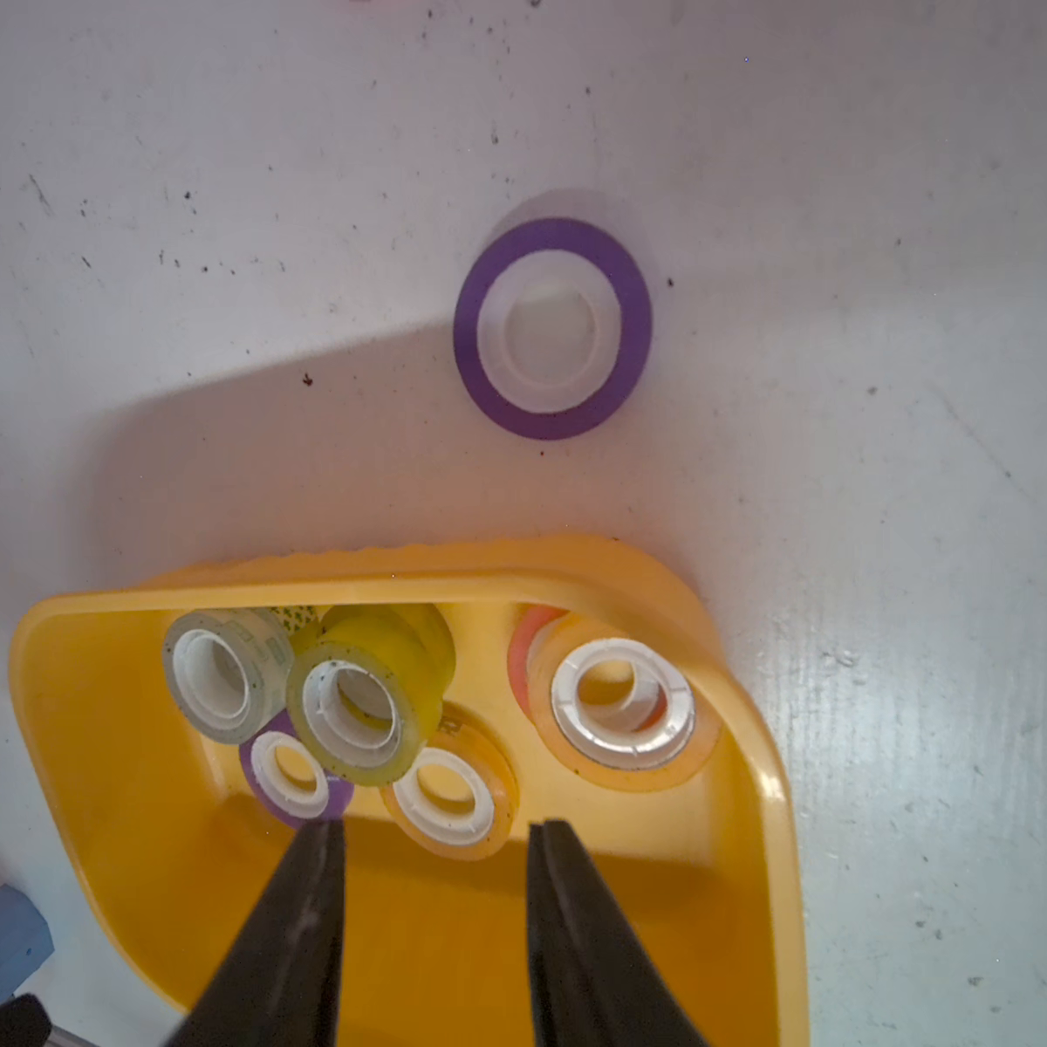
- the purple tape roll near column 547, row 234 width: 2 inches.
- the purple tape roll near column 547, row 234 z distance from camera: 6 inches.
